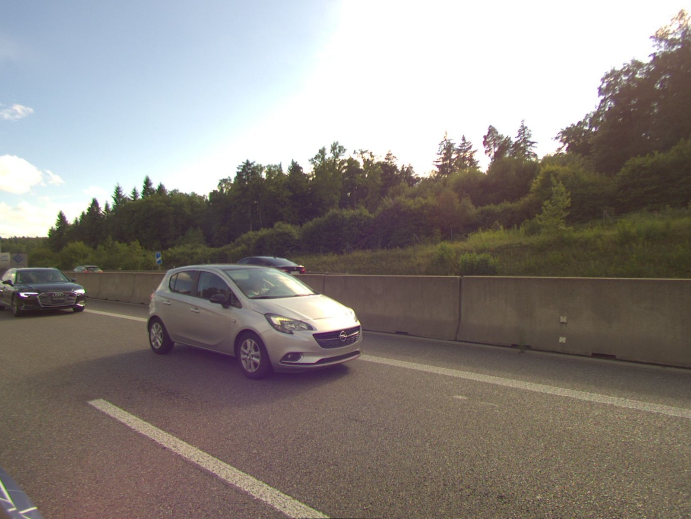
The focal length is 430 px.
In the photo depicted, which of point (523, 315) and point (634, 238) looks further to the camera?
point (634, 238)

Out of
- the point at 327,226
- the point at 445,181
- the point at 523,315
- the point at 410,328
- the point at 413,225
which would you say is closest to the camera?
the point at 523,315

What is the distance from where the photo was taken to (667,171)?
106 feet

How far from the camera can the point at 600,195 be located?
3386cm

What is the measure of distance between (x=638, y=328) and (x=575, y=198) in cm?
3196

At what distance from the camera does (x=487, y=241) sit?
33.8 meters

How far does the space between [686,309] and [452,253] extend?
26472 mm

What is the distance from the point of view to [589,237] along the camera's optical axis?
27.8 metres

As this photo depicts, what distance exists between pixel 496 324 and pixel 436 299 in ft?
3.97

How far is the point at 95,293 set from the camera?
64.4ft

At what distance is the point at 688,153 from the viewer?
3056 cm

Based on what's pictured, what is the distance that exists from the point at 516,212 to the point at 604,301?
33429 millimetres

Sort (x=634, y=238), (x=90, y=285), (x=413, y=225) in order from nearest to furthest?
(x=90, y=285) < (x=634, y=238) < (x=413, y=225)

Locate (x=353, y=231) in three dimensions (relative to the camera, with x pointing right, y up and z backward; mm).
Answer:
(793, 2876, -46008)

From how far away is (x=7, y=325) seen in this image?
11.2 metres

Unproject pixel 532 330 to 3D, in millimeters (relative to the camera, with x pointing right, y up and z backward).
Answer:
(3088, -1140, -7212)

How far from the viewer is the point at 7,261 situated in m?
74.6

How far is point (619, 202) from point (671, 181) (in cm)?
339

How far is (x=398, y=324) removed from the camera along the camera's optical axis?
29.1ft

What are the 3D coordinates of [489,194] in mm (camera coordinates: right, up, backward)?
(19991, 8738, -60085)

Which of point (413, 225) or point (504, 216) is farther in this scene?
point (413, 225)

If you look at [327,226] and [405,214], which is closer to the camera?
[405,214]

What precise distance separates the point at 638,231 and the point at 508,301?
78.1 ft
